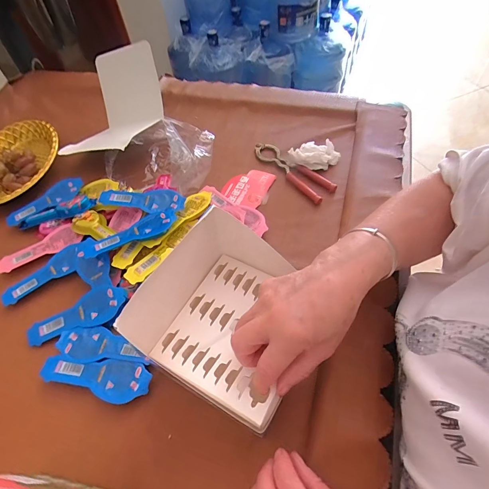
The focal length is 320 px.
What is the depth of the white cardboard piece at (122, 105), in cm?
56.6
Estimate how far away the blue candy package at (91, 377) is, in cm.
35.0
